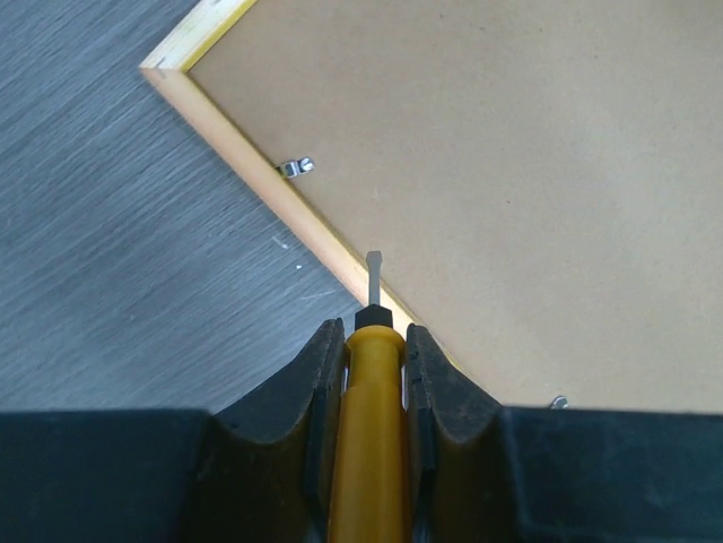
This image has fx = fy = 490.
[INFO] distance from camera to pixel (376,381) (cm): 11.5
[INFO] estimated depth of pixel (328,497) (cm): 9.1
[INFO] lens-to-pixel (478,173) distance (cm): 27.0
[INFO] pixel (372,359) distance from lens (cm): 12.3
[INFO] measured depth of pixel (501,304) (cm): 28.6
